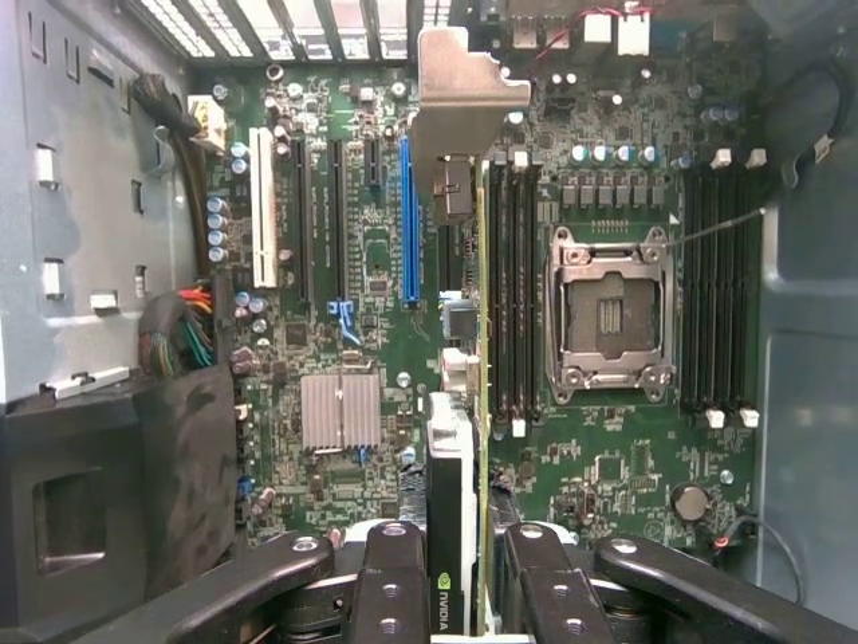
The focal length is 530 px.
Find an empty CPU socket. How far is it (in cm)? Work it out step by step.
Location: (609, 314)
Edges: (609, 244), (609, 388)
Size in the image = 388 − 244 = 144 px
Physical size ≈ 8.3 cm
Depth = focal length × physical size ÷ size in the image = 530 × 8.3 ÷ 144 = 30.5 cm
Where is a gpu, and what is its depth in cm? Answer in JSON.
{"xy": [457, 455], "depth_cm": 12.1}
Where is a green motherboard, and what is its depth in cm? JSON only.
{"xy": [629, 470], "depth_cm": 31.7}
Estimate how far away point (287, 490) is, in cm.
31.0
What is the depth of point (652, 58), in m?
0.296
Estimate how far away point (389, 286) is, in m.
0.304
